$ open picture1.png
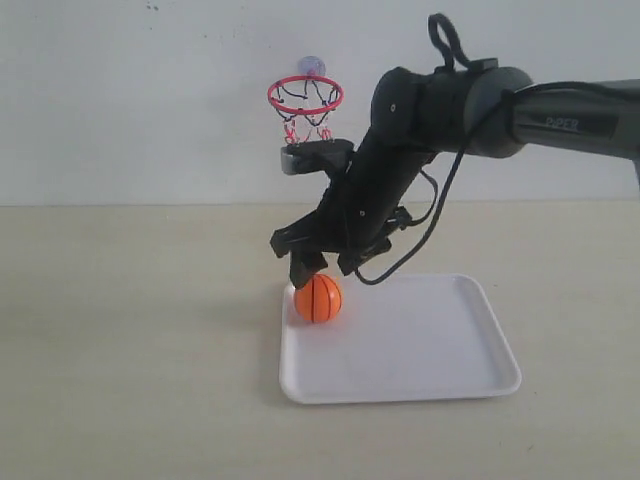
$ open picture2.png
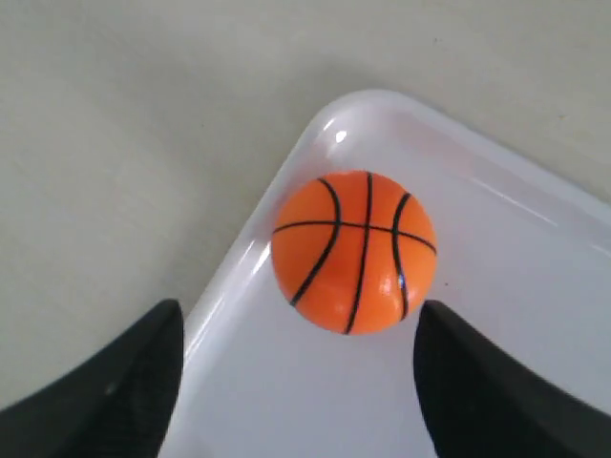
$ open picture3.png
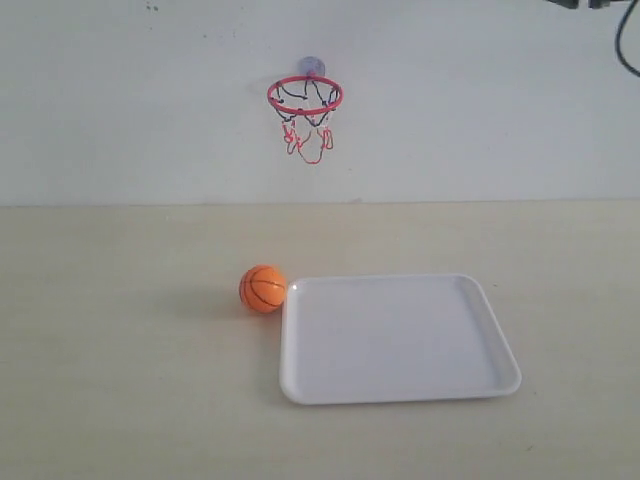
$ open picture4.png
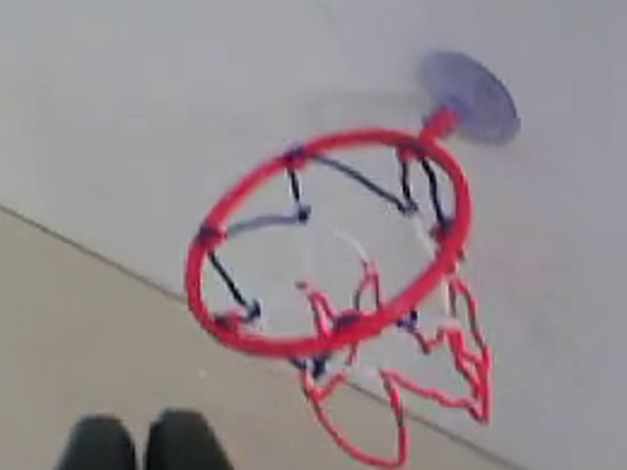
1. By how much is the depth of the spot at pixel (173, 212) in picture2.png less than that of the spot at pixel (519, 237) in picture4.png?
24.8 centimeters
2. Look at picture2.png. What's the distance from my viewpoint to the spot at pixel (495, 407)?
around 7.7 centimeters
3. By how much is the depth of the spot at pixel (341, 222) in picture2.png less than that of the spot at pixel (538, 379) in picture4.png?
37.6 centimeters
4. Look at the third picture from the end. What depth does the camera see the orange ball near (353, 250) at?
around 14.6 centimeters
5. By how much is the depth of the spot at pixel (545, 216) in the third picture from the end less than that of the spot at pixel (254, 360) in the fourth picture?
53.5 centimeters
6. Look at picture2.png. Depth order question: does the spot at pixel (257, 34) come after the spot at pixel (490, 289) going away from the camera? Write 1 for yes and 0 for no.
1
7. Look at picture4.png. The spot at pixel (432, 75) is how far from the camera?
around 43.6 centimeters
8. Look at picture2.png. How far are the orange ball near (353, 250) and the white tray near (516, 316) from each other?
around 8.4 centimeters
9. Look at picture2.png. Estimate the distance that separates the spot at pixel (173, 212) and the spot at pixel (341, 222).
around 10.0 centimeters
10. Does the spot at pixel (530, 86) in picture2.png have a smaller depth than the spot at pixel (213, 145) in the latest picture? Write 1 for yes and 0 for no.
1
